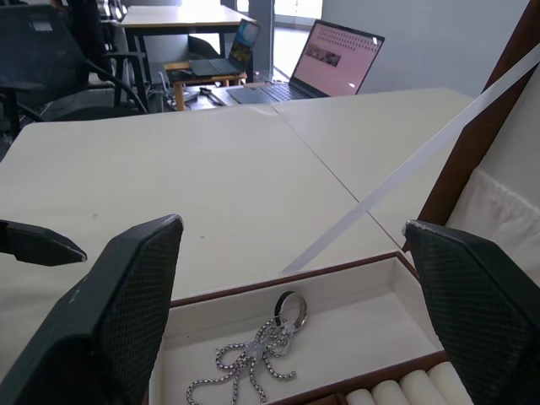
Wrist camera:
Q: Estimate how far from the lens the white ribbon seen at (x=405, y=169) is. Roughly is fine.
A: ~0.17 m
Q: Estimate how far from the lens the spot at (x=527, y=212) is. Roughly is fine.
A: ~0.16 m
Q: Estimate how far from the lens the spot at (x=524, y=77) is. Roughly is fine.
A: ~0.15 m
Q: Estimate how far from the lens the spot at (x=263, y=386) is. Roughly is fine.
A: ~0.18 m
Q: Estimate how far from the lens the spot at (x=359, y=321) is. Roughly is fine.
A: ~0.22 m
